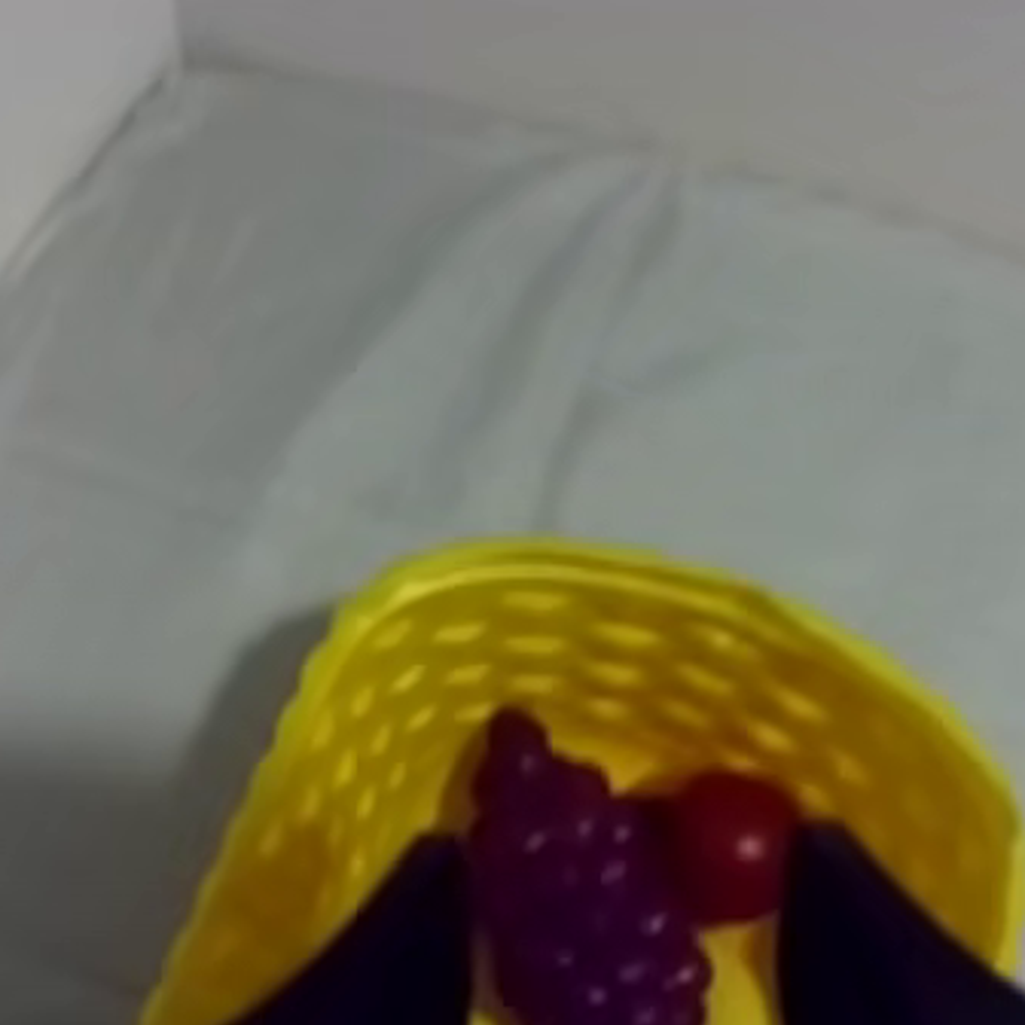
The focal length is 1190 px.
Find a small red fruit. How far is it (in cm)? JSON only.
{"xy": [730, 843], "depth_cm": 33.6}
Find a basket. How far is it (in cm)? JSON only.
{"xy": [343, 745], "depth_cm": 29.7}
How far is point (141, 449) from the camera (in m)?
0.417
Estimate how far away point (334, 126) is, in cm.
49.6
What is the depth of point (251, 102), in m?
0.499
